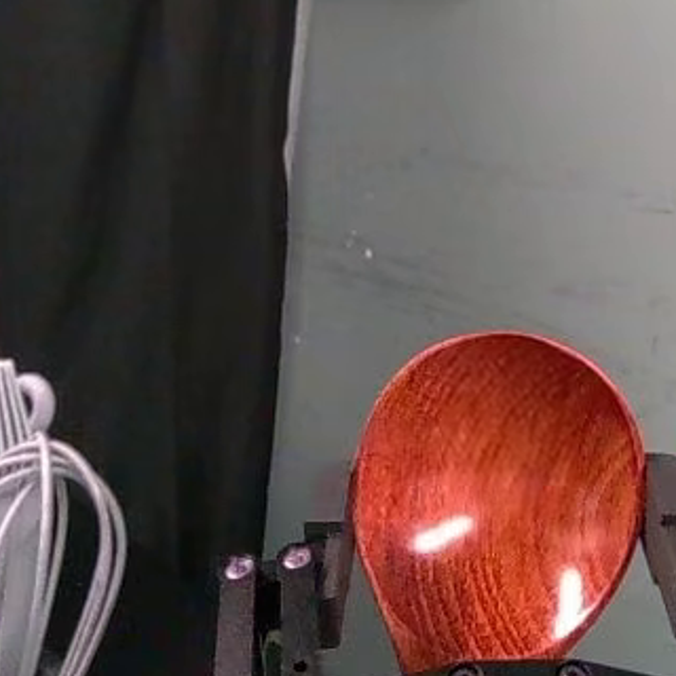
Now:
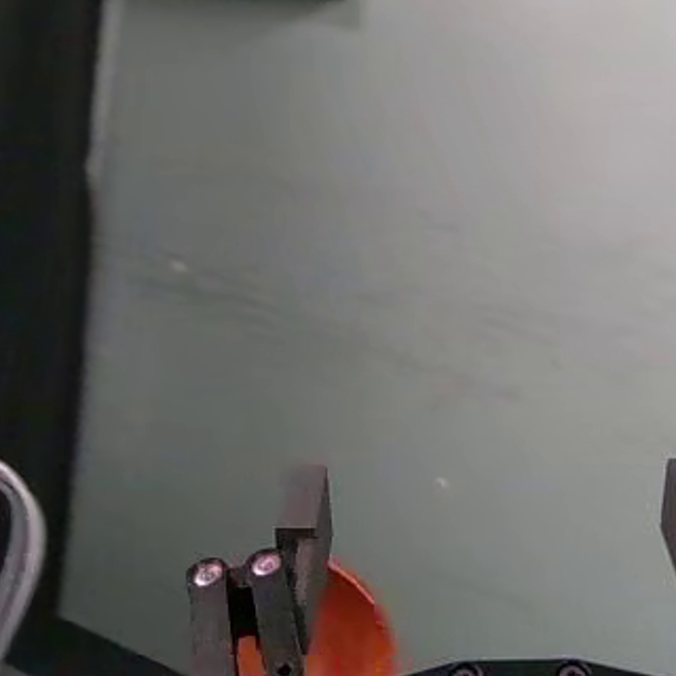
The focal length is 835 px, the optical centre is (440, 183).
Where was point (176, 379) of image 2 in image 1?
[367, 372]
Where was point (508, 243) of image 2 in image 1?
out of view
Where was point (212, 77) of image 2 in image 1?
[402, 54]
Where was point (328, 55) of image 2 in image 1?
[522, 23]
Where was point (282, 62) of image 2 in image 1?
[473, 33]
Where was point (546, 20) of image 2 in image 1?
out of view
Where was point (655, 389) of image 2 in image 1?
out of view
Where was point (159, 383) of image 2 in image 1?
[351, 375]
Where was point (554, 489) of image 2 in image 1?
out of view
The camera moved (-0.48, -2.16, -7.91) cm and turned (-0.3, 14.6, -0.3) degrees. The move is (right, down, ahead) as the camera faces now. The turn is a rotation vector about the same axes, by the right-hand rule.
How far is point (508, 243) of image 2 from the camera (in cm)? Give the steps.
Same point in image 1: out of view, so can't triangulate
Depth ≈ 74.7 cm
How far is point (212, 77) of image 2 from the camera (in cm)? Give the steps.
Same point in image 1: (402, 54)
Lens distortion: small
Corrected for the turn = (402, 54) rotated by (0.3, -14.6, 0.3) degrees = (182, 43)
Shift in y = 43 - 77 = -34 px
Pixels from centre = 43 - 183 = -140 px
Depth = (focal length × move down - pixels from centre × move ahead) / shift = (835 × (-2.16) - (-140) × (-7.91)) / (-34) = (-1803.6 - 1107.4) / (-34) = -2911 / (-34) = 85.6 cm
